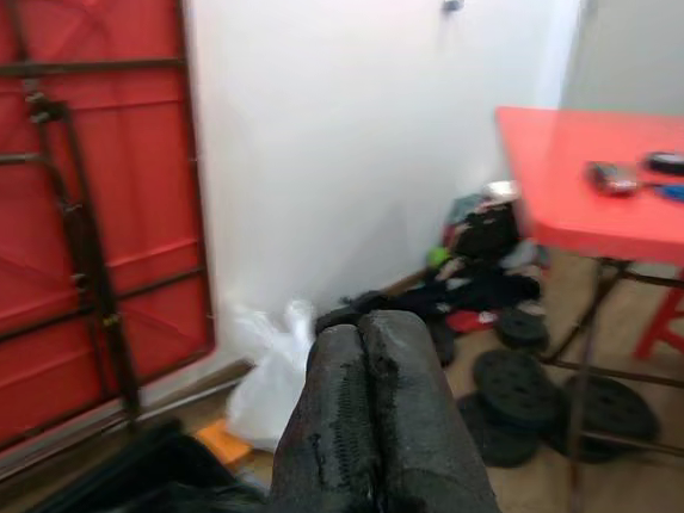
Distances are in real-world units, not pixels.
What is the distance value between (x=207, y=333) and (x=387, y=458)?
107.0 cm

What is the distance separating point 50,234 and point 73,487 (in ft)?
1.282

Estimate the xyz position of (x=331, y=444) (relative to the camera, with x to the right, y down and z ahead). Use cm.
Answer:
(-0.1, 2.5, 6.6)

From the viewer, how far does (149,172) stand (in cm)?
87.0

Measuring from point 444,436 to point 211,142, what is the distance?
40.09 inches

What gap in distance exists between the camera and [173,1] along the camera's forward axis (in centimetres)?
80.0

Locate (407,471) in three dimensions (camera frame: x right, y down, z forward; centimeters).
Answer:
(0.8, 2.7, 6.2)

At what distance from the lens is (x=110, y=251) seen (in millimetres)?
868

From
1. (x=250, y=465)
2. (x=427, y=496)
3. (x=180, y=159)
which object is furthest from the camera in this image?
(x=250, y=465)

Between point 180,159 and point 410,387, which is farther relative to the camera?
point 180,159

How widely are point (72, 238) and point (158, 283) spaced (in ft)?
0.667

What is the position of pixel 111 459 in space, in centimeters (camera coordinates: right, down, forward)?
(-34.8, 30.7, 72.8)

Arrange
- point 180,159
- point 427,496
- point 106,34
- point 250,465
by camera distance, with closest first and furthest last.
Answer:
point 427,496, point 106,34, point 180,159, point 250,465

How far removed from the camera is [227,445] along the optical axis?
1063 mm

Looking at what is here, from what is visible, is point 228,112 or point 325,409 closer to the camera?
point 325,409

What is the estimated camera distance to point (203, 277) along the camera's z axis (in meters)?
1.021

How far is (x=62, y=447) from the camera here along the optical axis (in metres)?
0.898

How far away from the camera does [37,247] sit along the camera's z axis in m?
0.781

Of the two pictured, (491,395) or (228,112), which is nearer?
(228,112)

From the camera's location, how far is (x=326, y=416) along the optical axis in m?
0.070

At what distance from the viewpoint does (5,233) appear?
742 millimetres

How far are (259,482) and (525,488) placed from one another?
566 mm

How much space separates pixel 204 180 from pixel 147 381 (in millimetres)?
434
